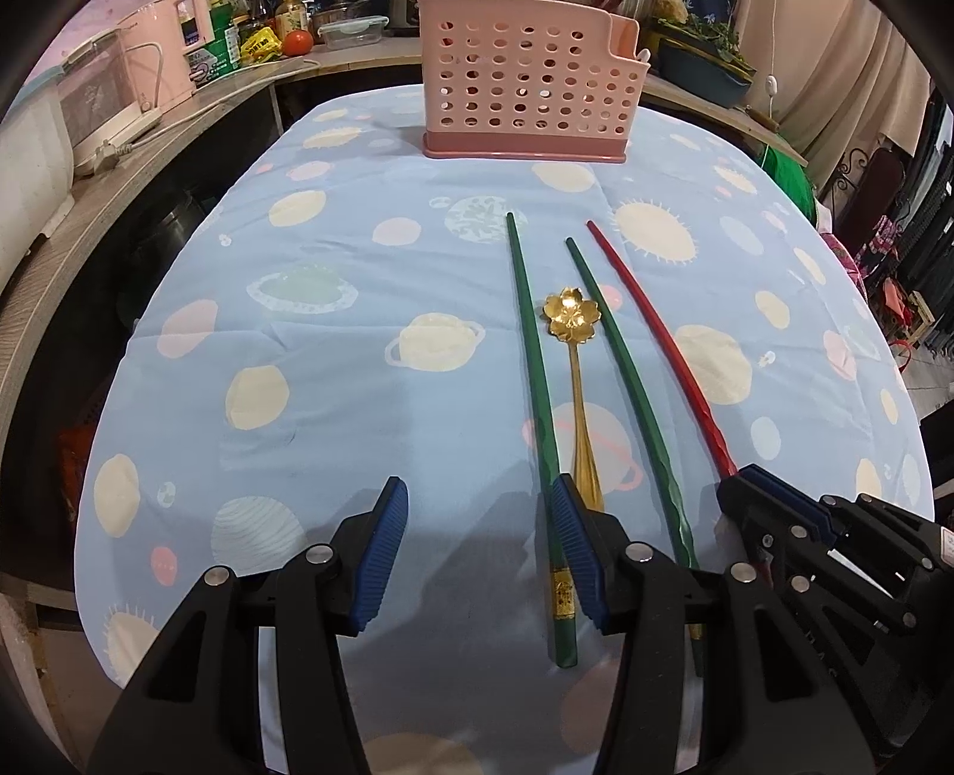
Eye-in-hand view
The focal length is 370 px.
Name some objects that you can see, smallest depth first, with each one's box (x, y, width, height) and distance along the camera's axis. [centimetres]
1. green chopstick: [506, 213, 72, 455]; 10.5 cm
2. green chopstick: [566, 238, 133, 331]; 12.6 cm
3. red chopstick: [587, 220, 151, 259]; 14.6 cm
4. gold flower spoon: [543, 288, 62, 224]; 17.1 cm

